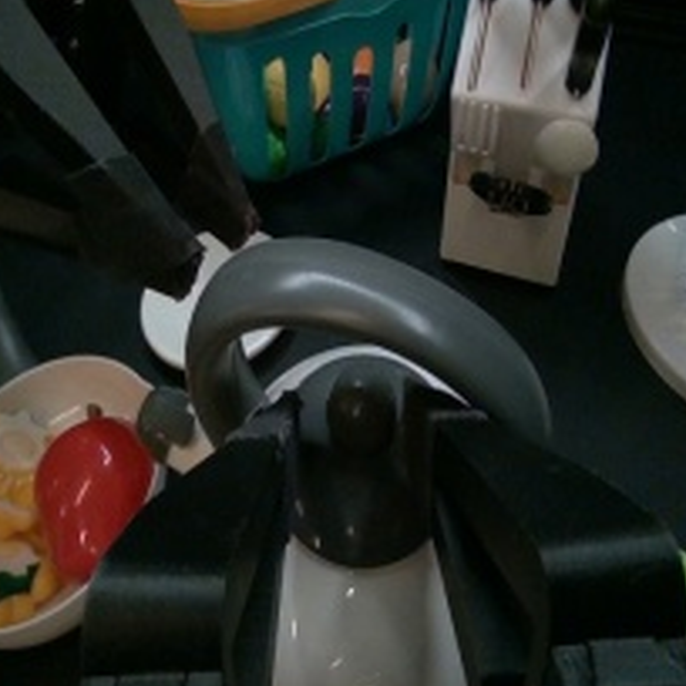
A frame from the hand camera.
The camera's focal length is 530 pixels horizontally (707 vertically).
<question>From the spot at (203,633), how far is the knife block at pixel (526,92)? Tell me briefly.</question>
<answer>0.261 meters or so.</answer>
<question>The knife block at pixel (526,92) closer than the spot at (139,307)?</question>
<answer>yep</answer>
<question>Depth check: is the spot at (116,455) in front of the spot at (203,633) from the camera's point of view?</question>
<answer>nope</answer>
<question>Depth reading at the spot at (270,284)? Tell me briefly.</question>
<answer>0.123 meters.</answer>
